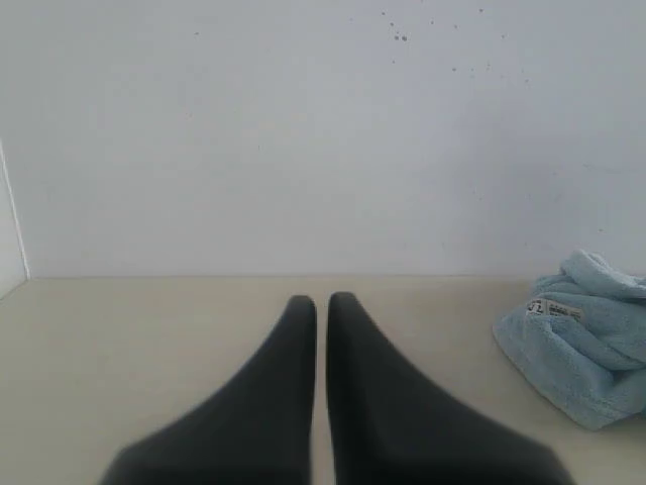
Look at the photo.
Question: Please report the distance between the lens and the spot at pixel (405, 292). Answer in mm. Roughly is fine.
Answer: approx. 669 millimeters

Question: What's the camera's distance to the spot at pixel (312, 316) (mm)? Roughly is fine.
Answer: approx. 101 millimeters

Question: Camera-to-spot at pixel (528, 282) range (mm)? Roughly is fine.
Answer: approx. 685 millimeters

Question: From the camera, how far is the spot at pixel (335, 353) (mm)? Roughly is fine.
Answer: approx. 96 millimeters

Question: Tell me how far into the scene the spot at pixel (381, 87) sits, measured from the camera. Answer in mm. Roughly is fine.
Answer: approx. 628 millimeters

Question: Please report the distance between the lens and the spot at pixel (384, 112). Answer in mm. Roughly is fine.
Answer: approx. 638 millimeters

